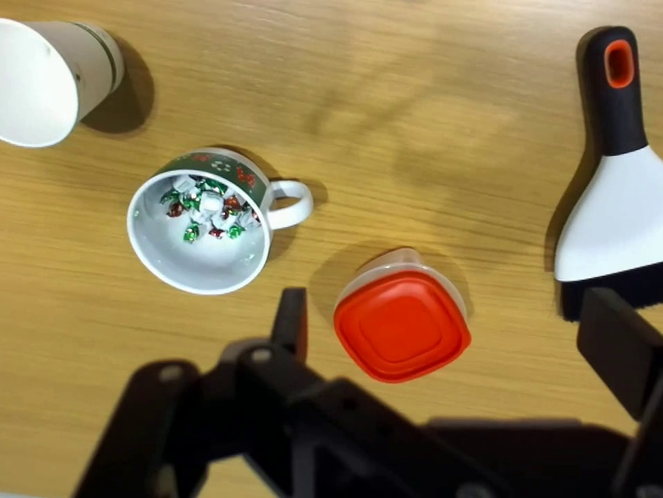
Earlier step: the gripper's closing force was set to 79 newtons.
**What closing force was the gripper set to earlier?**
The gripper's closing force was set to 79 newtons.

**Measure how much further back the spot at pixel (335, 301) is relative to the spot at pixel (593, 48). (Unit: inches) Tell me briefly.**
Around 6.3 inches, I think.

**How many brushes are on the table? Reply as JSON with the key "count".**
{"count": 1}

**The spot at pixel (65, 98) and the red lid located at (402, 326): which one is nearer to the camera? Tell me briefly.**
Should be the spot at pixel (65, 98).

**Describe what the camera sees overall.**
The camera looks down at a wooden table holding a white paper-like cup, a mug with small shiny wrapped pieces inside, a clear container with a red lid, and a black-and-white brush. Dark gripper parts show along the bottom of the view.

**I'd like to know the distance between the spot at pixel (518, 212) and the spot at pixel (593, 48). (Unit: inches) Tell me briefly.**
Looks like 6.2 inches.

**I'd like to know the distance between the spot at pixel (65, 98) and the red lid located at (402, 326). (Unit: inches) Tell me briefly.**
Roughly 13.1 inches.

